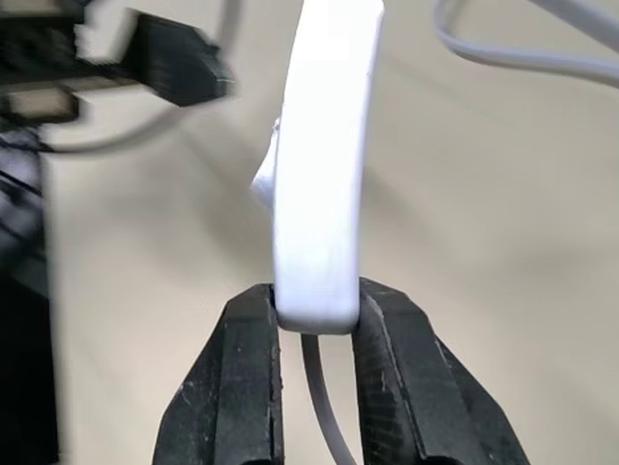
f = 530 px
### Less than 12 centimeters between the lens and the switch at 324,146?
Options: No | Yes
Yes

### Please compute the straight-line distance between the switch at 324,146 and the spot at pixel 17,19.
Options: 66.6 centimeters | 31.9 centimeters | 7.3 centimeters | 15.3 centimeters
15.3 centimeters

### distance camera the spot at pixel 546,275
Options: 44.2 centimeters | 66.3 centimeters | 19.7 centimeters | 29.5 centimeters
19.7 centimeters

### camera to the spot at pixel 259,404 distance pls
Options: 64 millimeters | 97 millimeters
64 millimeters

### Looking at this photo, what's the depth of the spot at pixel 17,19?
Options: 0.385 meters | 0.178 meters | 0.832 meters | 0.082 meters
0.178 meters

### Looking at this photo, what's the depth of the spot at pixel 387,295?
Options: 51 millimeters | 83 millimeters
83 millimeters

